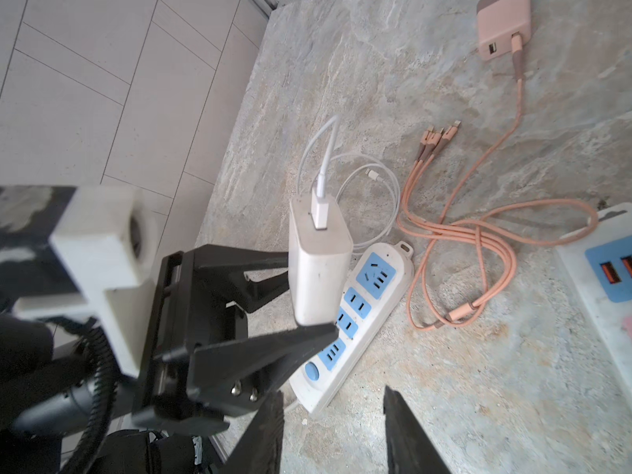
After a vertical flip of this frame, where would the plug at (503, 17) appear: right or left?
Right.
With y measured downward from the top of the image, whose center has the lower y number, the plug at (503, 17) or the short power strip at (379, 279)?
The plug.
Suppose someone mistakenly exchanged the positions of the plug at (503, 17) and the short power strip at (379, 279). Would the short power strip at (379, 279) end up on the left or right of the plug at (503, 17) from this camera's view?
Right.
